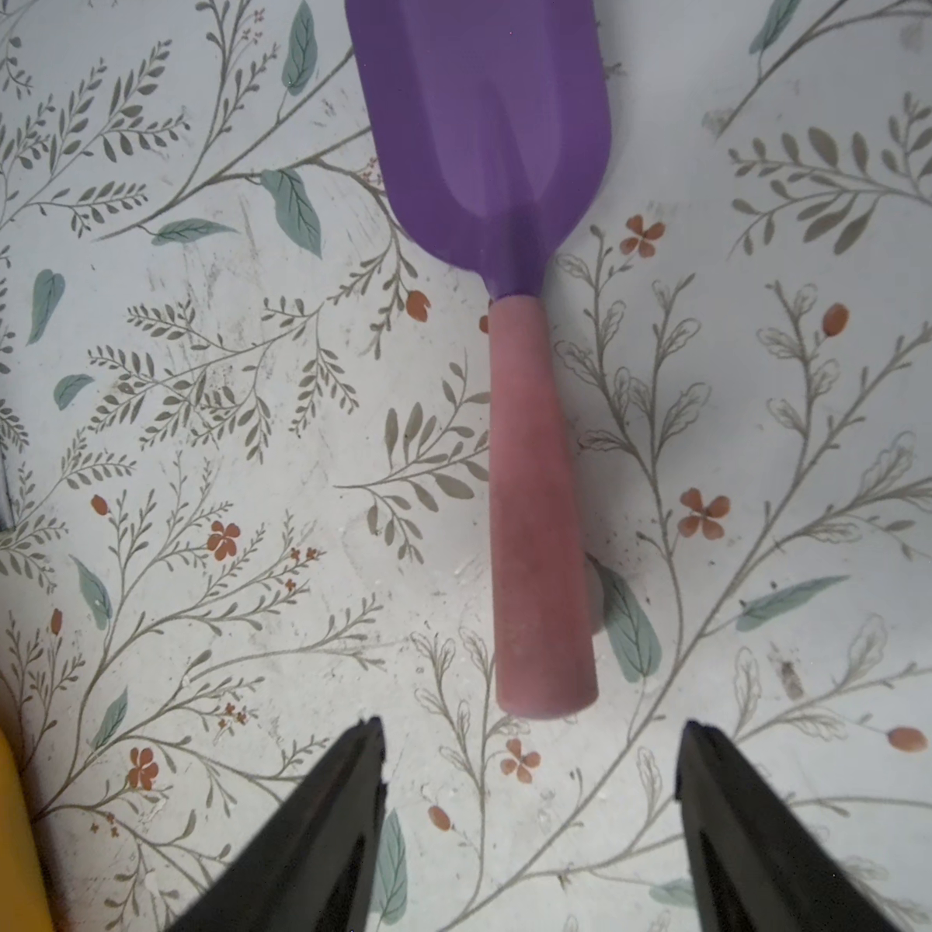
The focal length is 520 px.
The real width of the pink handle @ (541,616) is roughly 2.2 centimeters.
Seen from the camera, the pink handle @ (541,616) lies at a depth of 12.5 centimeters.
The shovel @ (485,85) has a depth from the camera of 15.4 centimeters.
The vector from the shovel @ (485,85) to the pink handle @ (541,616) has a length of 14.1 centimeters.
